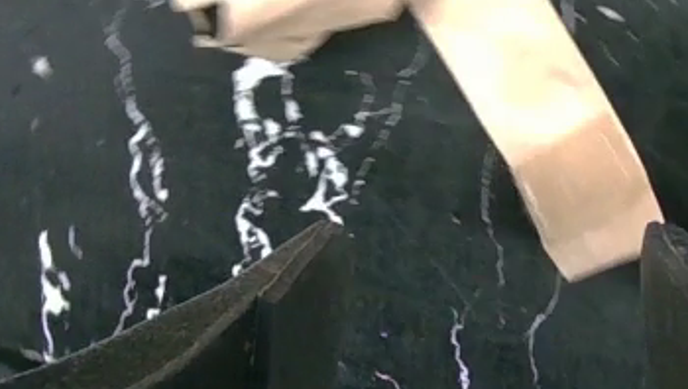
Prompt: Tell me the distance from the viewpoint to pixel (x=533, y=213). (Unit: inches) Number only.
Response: 7.9

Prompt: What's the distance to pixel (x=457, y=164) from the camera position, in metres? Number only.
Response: 0.211

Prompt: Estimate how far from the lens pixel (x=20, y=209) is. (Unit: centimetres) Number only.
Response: 29.0

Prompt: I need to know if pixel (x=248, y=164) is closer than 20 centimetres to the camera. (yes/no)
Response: No

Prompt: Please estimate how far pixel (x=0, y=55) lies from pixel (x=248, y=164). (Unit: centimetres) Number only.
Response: 8.8

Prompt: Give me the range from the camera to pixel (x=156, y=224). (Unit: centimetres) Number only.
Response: 26.4

